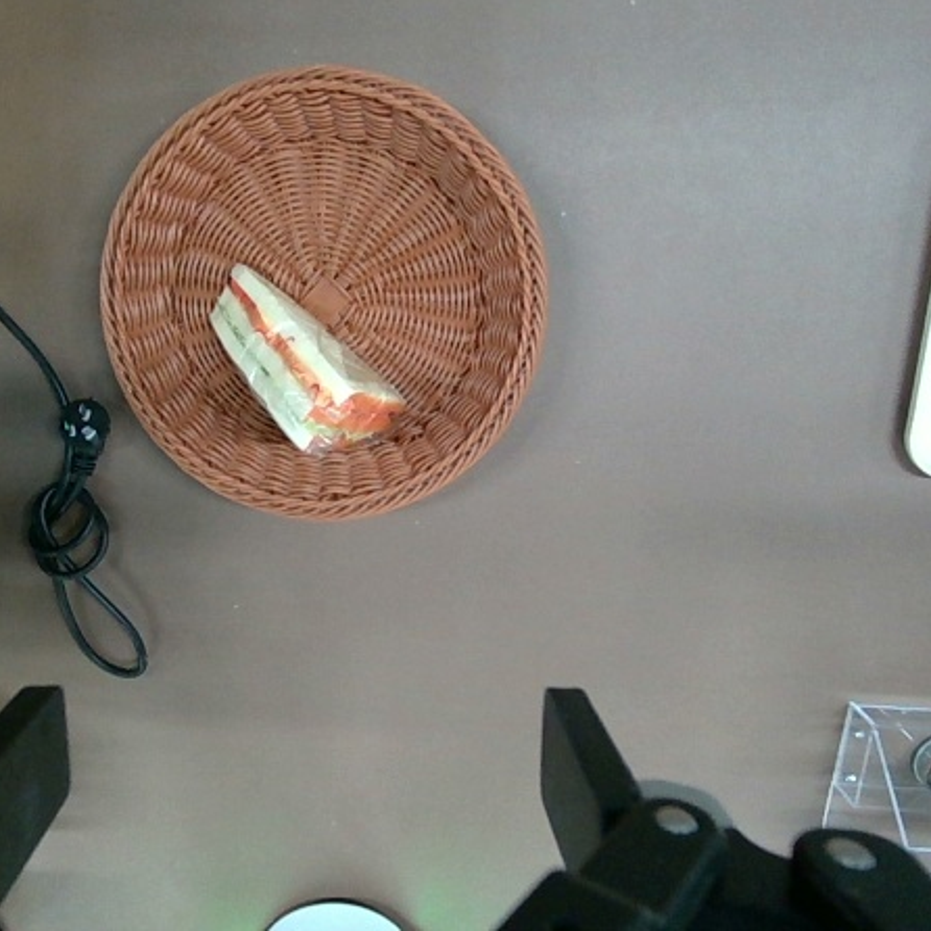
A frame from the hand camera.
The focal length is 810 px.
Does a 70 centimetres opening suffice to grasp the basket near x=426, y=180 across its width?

Yes

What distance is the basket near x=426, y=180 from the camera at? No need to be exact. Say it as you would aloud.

Fifty-five centimetres

